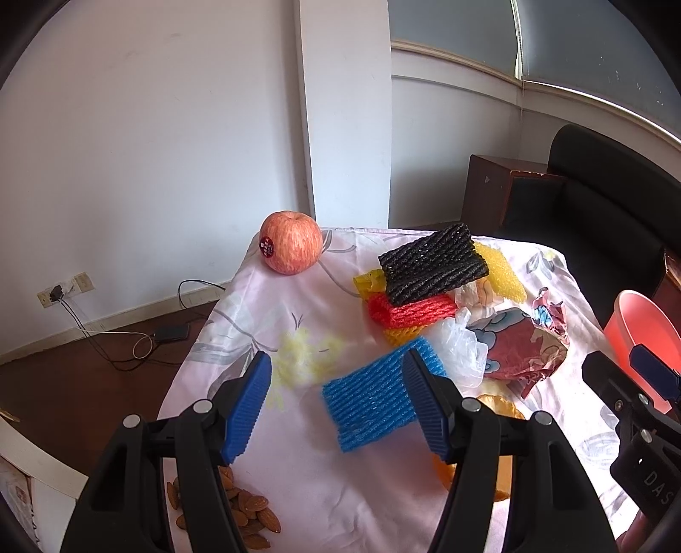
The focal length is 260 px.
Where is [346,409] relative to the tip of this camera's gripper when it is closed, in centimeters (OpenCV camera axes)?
(0.6, 5.4, 4.8)

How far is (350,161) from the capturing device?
758 mm

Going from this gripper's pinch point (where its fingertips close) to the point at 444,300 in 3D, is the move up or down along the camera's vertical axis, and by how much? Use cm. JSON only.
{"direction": "up", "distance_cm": 2.4}

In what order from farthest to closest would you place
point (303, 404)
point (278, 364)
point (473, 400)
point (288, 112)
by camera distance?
point (288, 112)
point (278, 364)
point (303, 404)
point (473, 400)

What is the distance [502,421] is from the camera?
0.228ft

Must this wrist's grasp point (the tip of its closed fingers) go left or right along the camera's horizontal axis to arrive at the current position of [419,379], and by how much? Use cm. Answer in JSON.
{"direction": "right", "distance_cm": 3.2}

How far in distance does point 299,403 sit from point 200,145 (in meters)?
0.831

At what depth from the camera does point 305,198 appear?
90.1 centimetres

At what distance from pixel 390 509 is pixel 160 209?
996mm

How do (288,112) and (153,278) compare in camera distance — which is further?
(153,278)

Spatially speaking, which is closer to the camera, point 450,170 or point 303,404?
point 303,404

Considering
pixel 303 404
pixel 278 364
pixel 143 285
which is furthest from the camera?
pixel 143 285

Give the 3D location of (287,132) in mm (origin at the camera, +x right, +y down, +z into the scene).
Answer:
(-166, -509, 732)

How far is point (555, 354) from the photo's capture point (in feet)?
0.508

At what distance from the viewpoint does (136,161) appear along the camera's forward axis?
59.8 cm

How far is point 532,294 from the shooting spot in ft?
0.929

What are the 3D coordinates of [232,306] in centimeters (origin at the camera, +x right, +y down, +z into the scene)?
(-12.2, 1.9, 28.3)

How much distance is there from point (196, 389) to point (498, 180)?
2.918 feet

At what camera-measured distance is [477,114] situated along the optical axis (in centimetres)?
96.2

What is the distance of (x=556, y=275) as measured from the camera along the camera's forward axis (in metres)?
0.311

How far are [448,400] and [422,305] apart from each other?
16.4 cm

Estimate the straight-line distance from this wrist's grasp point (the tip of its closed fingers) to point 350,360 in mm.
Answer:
109

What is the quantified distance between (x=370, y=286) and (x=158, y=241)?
0.901 meters

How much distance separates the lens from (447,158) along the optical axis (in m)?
1.090

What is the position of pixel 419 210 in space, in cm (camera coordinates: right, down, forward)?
(40.5, -39.8, 124.0)

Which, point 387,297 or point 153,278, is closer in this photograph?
point 387,297

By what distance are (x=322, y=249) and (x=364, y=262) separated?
0.217ft
